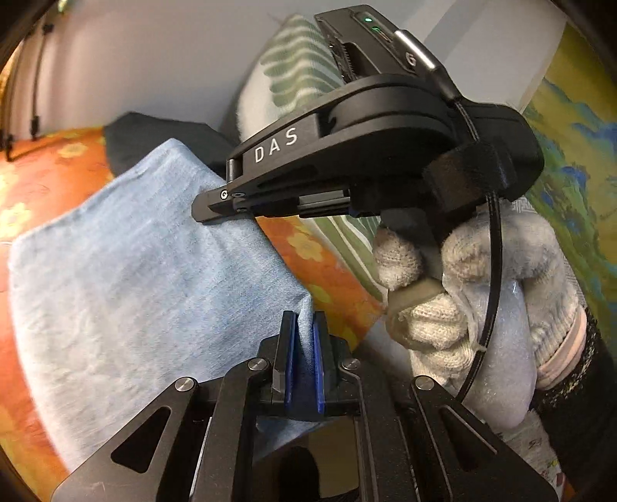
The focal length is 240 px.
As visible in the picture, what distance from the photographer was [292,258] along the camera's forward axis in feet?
1.204

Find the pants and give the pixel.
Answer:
(127,278)

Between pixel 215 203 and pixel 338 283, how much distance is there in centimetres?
28.3

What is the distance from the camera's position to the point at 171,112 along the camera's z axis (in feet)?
1.508

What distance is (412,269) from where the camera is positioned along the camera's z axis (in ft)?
0.301

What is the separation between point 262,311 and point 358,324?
0.260 meters

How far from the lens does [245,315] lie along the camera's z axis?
133mm

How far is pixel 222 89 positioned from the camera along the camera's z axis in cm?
50.9

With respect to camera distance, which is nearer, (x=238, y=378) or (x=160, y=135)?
(x=238, y=378)

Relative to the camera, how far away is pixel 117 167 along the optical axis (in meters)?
0.263

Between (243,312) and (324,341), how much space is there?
58 mm

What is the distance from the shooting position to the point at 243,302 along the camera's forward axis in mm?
137

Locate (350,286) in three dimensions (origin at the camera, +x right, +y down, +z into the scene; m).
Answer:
(0.077, 0.049, 0.392)

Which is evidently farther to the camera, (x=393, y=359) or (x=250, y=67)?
(x=250, y=67)

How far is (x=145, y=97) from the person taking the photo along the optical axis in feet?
1.215

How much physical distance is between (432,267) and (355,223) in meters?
0.386

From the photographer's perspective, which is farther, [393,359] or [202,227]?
[393,359]

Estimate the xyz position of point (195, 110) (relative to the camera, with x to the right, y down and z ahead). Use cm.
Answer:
(-29.6, -39.8, 50.7)

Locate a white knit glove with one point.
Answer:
(437, 323)
